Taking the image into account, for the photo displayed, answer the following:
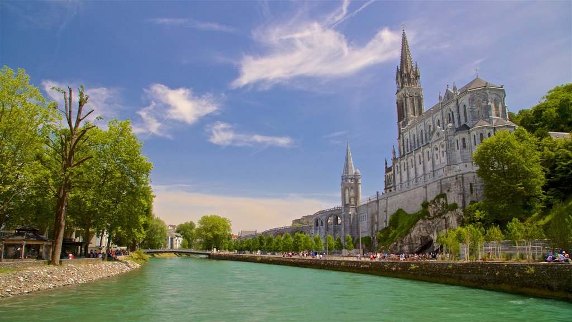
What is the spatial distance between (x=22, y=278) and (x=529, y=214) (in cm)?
3801

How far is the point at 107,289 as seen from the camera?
70.5 feet

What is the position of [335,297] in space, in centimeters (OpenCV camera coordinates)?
(251, 692, 2020)

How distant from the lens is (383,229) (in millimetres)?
59719

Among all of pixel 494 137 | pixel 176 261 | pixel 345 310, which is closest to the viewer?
pixel 345 310

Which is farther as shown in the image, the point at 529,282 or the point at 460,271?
the point at 460,271

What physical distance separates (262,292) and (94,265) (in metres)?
13.7

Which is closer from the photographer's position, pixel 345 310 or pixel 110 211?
pixel 345 310

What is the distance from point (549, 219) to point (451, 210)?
556 inches

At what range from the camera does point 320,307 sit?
17.2m

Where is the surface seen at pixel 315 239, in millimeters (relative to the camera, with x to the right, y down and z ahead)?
(5470, 14366, 72938)

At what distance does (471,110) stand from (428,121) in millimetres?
12513

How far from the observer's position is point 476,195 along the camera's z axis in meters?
44.2

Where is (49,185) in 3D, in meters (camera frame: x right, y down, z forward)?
(-13.63, 1.40, 23.02)

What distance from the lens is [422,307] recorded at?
16.7m

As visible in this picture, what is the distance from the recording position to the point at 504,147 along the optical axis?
38656 mm

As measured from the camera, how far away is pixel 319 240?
7262 cm

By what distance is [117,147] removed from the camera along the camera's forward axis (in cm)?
3100

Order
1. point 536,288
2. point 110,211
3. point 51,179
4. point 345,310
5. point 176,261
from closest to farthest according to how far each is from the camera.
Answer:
point 345,310 < point 536,288 < point 51,179 < point 110,211 < point 176,261

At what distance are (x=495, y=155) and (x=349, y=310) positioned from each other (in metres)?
29.7

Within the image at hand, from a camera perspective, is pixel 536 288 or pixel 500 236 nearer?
pixel 536 288

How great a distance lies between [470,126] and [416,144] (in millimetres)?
16174

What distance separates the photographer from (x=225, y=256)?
7969 centimetres
